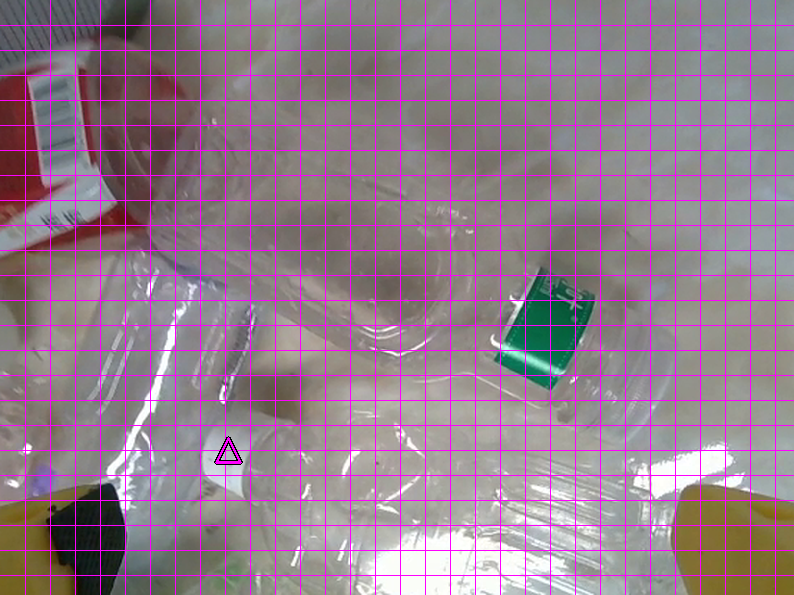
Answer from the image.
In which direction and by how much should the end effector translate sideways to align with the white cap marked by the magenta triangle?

The left/right displacement of the white cap marked by the magenta triangle relative to the tool tip is 60 millimeters to the left.

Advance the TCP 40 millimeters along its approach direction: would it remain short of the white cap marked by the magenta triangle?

Yes

